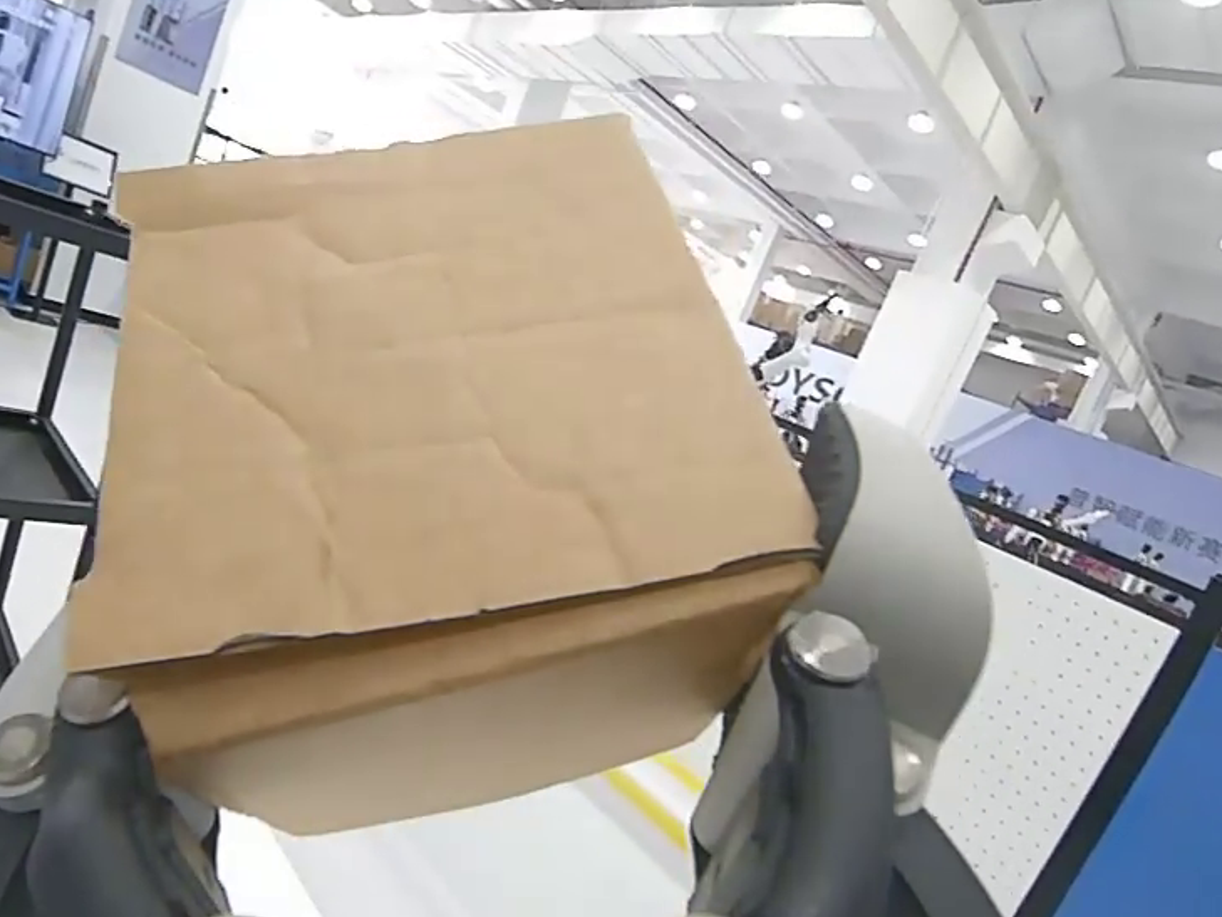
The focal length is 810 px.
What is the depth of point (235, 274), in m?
0.113
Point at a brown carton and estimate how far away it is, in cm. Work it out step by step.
Location: (458, 515)
Opposite edges: (101, 517), (778, 437)
Size in pixels = √((778 − 101)² + (517 − 437)²) = 682 px
Real size ≈ 8.0 cm
Depth = focal length × real size ÷ size in pixels = 810 × 8.0 ÷ 682 = 9.5 cm
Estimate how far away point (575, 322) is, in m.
0.109
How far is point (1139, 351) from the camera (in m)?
5.837
